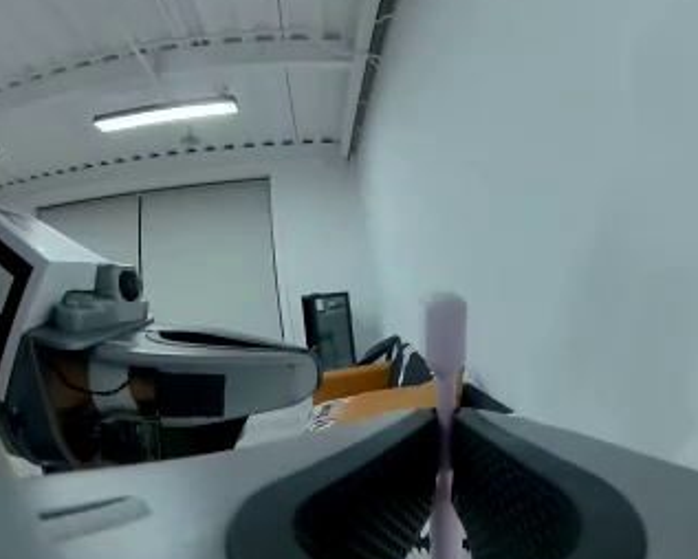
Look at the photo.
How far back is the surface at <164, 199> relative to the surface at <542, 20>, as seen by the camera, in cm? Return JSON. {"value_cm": 390}
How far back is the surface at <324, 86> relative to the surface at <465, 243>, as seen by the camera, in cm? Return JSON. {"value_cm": 188}
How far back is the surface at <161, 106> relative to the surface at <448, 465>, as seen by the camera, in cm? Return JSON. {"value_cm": 240}
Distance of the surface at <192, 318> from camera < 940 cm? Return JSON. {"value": true}
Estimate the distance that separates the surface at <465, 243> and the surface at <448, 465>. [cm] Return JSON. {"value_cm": 106}
